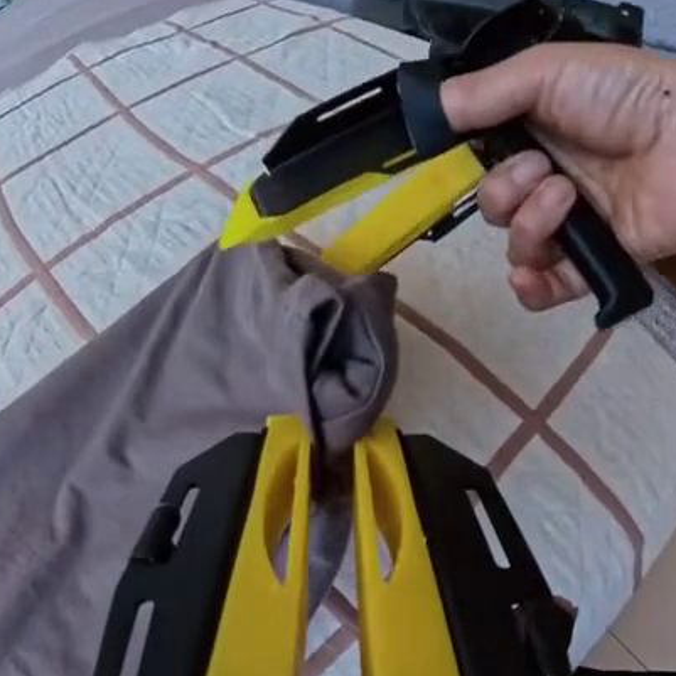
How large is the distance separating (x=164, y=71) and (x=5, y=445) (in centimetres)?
57.6

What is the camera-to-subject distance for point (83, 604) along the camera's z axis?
0.24 m

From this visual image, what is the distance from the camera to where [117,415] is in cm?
29.2

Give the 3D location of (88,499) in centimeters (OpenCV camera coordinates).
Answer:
(-16.6, 10.3, 27.4)

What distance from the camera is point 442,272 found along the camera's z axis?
1.333ft

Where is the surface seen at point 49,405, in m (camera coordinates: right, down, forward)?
(-0.206, 0.041, 0.298)

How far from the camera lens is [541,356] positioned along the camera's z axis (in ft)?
1.21

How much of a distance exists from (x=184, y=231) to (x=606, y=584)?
0.46 metres

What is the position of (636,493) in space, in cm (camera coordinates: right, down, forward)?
(23.9, 11.2, 31.9)

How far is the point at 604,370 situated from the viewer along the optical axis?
0.36 meters

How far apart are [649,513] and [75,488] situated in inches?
17.04

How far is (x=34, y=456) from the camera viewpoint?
11.03 inches

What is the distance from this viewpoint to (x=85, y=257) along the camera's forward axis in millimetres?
408

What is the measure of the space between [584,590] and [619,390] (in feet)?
0.54

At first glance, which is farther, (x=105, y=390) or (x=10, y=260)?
(x=10, y=260)

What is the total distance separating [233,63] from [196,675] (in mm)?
742

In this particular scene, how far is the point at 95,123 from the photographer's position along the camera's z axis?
0.54 metres

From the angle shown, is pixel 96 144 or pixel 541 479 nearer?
pixel 541 479

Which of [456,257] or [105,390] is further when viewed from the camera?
[456,257]

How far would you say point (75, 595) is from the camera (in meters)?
0.24

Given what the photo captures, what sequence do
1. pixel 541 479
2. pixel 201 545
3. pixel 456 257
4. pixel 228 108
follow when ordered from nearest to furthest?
pixel 201 545 < pixel 541 479 < pixel 456 257 < pixel 228 108

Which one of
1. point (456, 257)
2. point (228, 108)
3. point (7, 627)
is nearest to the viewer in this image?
point (7, 627)

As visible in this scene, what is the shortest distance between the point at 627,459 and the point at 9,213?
650 millimetres
